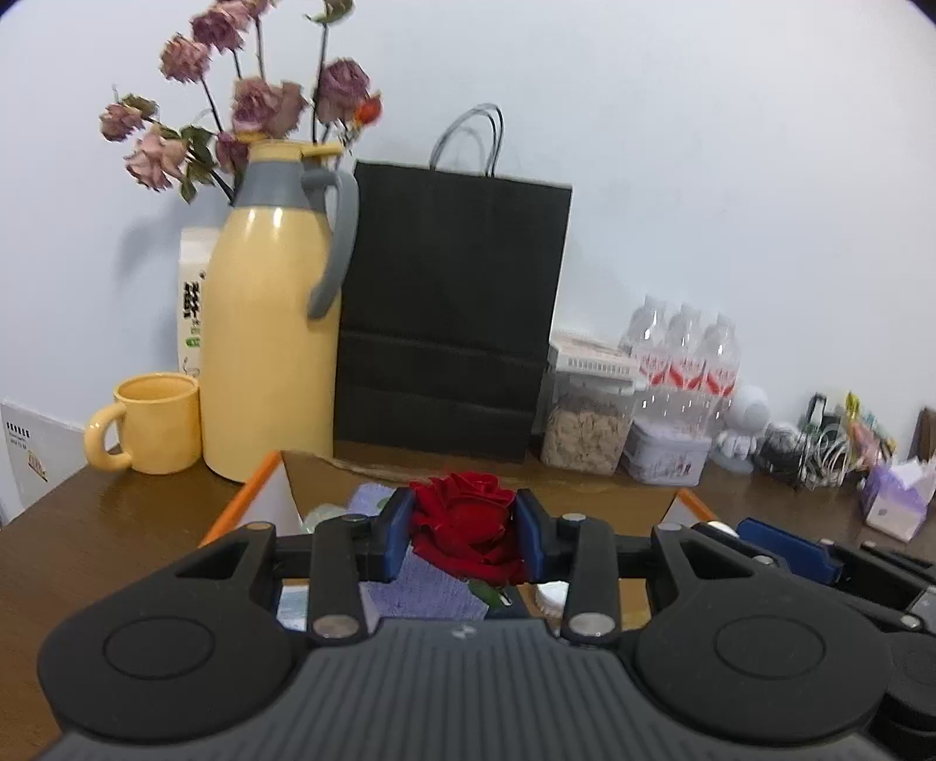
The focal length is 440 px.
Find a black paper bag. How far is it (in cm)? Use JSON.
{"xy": [451, 304], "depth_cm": 47.8}
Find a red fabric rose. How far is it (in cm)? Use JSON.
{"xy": [463, 516], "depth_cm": 13.8}
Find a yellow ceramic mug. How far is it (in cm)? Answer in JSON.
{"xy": [155, 421], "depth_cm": 32.8}
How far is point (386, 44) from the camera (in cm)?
47.3
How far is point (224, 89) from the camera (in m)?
0.478
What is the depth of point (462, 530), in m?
0.135
